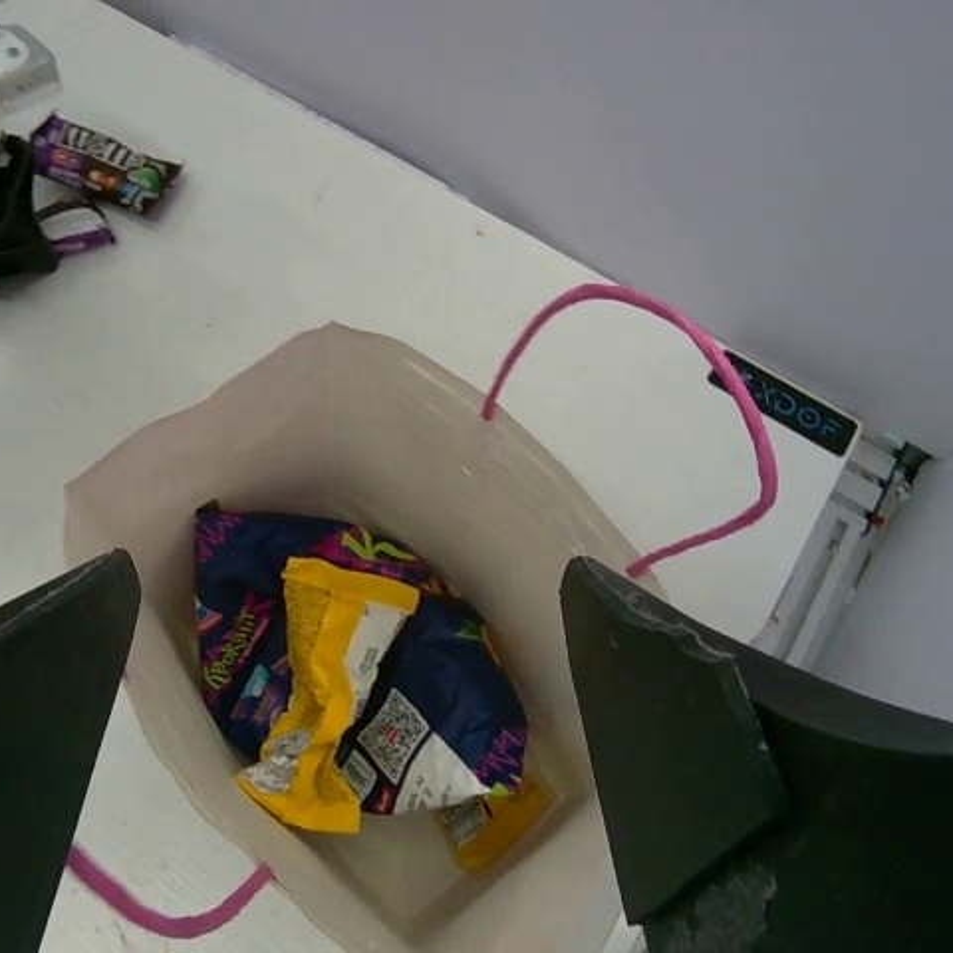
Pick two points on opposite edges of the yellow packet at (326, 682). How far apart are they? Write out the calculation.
Physical span ≈ 11.6 cm
Opposite edges: (290, 822), (355, 572)
Apparent span = sqrt((355 - 290)^2 + (822 - 572)^2) = 258 px
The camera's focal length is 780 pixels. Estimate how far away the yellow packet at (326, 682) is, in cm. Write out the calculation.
Depth = focal length * physical span / apparent span = 780 * 11.6 / 258 = 35.1 cm
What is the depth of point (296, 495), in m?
0.381
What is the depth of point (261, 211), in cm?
62.3
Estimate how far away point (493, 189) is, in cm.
61.9
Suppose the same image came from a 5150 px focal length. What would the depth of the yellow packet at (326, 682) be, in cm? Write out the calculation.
Depth = focal length * physical span / apparent span = 5150 * 11.6 / 258 = 231.6 cm
